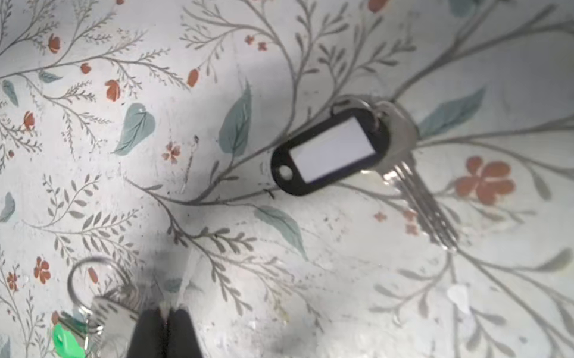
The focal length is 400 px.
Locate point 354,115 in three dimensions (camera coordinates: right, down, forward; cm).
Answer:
(2.4, -2.3, 16.4)

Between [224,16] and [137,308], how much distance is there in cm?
15.5

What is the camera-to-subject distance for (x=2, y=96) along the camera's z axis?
0.766 feet

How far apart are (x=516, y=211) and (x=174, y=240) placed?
0.137 metres

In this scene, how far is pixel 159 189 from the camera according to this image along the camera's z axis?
204 mm

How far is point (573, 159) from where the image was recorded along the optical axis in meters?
0.154

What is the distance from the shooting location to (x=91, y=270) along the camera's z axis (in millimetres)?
229

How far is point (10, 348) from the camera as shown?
269 mm

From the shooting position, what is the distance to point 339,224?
0.179m

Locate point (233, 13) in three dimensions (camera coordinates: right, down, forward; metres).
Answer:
(-0.024, -0.070, 0.175)

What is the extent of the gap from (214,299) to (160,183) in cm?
5.9

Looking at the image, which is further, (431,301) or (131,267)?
(131,267)

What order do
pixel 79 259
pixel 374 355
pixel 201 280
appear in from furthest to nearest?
pixel 79 259, pixel 201 280, pixel 374 355

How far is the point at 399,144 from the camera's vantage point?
0.543ft

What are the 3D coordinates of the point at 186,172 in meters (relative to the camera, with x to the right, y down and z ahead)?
(-0.050, -0.002, 0.197)

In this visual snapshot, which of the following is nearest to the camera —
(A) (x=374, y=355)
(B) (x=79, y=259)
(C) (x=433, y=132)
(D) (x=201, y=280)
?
(C) (x=433, y=132)

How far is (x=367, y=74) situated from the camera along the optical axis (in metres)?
0.165

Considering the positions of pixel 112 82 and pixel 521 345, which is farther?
pixel 112 82

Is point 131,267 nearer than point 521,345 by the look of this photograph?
No

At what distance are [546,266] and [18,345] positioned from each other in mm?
297

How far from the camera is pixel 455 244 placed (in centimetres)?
16.8

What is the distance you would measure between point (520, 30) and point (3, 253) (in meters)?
0.308

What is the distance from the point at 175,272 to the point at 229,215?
0.045m
